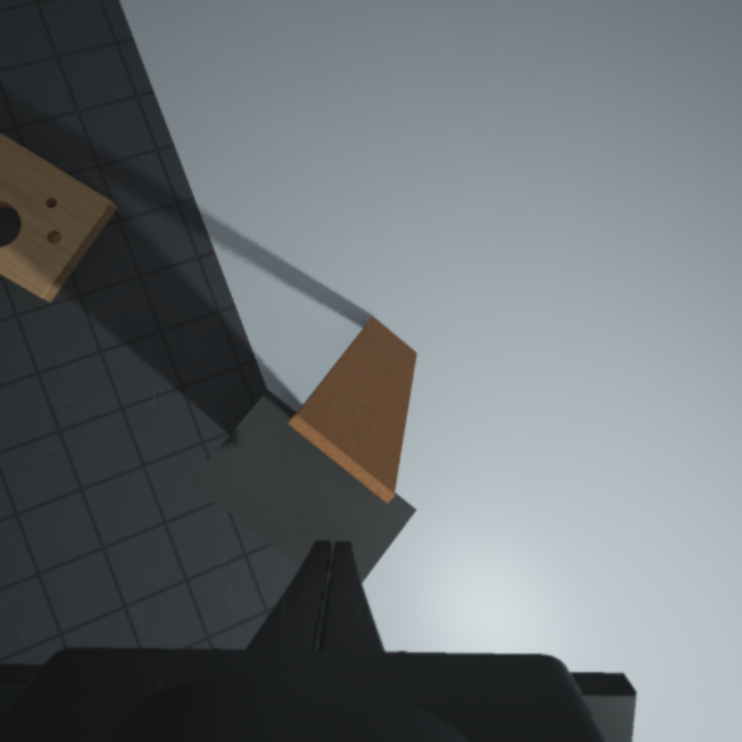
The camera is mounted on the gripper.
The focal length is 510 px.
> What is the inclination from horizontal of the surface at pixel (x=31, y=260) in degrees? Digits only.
0
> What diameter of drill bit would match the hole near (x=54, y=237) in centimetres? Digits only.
1
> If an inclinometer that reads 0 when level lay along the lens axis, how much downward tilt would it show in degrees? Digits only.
80
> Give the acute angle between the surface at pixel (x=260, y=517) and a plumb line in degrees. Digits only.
90
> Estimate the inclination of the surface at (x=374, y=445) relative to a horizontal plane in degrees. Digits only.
65
